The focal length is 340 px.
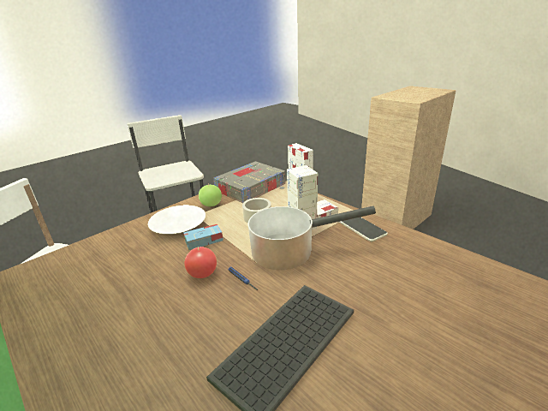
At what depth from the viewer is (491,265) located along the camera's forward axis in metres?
0.85

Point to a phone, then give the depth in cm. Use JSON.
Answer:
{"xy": [365, 229], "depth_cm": 100.7}

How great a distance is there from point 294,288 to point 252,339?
0.19 metres

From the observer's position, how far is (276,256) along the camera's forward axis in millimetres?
850

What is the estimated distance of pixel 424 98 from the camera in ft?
7.06

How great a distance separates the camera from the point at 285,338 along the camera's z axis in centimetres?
66.2

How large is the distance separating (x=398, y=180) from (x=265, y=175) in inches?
54.79

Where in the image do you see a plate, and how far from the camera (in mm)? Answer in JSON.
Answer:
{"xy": [176, 219], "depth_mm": 1121}

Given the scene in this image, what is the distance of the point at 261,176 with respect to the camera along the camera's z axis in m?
1.27

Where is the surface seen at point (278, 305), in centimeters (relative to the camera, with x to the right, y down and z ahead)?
(1.1, 22.5, 76.5)

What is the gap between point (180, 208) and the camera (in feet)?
3.80

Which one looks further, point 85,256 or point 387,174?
point 387,174

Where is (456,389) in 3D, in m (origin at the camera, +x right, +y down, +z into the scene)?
(0.310, 0.312, 0.575)

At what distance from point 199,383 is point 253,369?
101 millimetres

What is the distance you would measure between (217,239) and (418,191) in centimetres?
193.1

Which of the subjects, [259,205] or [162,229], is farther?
[259,205]

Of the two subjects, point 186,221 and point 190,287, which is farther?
point 186,221

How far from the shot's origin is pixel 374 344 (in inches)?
26.00

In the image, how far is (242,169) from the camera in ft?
4.41

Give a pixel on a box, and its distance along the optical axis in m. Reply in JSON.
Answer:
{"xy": [303, 190], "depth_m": 0.957}
